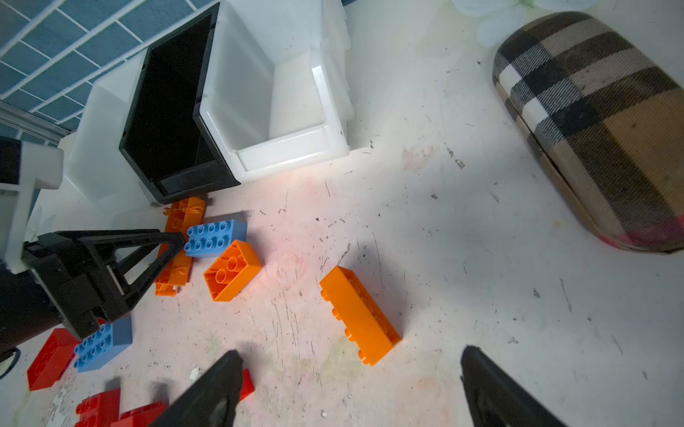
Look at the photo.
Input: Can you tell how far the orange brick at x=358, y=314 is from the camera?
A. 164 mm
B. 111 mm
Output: A. 164 mm
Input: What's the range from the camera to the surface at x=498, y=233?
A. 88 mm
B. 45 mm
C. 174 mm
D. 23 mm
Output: C. 174 mm
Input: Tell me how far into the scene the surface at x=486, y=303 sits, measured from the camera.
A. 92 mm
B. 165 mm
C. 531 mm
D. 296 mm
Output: B. 165 mm
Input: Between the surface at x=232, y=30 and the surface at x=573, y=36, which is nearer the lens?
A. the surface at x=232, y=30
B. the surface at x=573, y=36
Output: B. the surface at x=573, y=36
